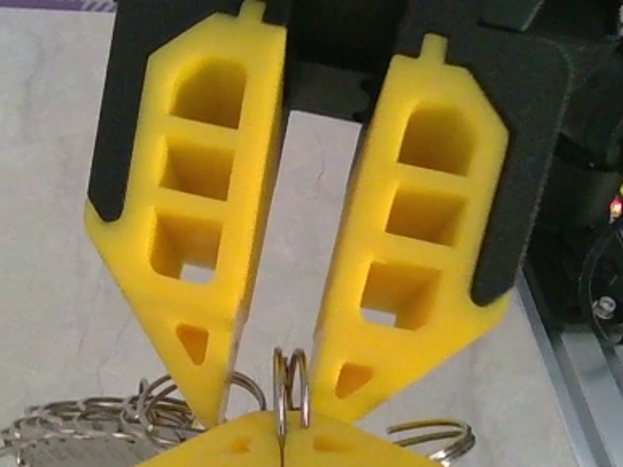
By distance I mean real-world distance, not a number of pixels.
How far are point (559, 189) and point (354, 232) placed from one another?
1.113ft

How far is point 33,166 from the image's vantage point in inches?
17.31

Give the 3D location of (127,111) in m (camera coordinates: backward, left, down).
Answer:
(-0.093, 0.028, -0.018)

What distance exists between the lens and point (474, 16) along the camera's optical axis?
0.305 ft

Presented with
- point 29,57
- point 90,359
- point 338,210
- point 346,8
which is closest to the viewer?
point 346,8

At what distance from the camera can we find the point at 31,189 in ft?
1.395

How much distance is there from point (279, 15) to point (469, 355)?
1.009ft

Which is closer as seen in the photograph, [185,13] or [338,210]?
[185,13]

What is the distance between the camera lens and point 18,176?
0.432 m

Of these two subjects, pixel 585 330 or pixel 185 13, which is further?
pixel 585 330

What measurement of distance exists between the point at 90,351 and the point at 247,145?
0.930ft

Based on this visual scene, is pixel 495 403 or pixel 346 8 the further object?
pixel 495 403

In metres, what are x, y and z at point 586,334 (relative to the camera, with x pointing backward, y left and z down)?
(-0.387, -0.164, 0.060)

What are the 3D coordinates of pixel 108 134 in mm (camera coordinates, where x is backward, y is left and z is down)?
(-94, 31, -15)

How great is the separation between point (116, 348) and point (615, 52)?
0.312 m

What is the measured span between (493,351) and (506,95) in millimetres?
301

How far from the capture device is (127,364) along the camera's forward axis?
1.117 feet

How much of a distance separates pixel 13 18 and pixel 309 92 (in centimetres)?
55.1

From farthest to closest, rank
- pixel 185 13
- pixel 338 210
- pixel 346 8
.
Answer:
pixel 338 210 > pixel 346 8 > pixel 185 13

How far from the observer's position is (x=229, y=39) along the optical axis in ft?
0.306

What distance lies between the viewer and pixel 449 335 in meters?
0.096

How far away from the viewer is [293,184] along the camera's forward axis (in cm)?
45.3

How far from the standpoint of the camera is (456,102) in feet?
0.306
